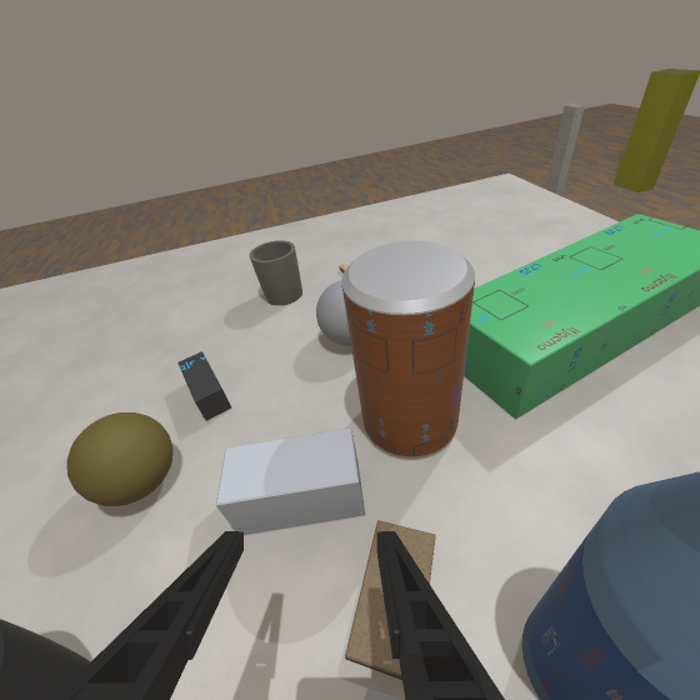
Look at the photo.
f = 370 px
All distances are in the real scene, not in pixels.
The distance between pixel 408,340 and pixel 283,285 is 23.5 centimetres.
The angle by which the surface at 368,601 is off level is 0 degrees.
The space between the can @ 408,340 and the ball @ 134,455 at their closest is 12.5 centimetres.
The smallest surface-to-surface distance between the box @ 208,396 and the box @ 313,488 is 6.7 centimetres.
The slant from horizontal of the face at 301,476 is 0 degrees.
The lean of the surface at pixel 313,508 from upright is 0 degrees.
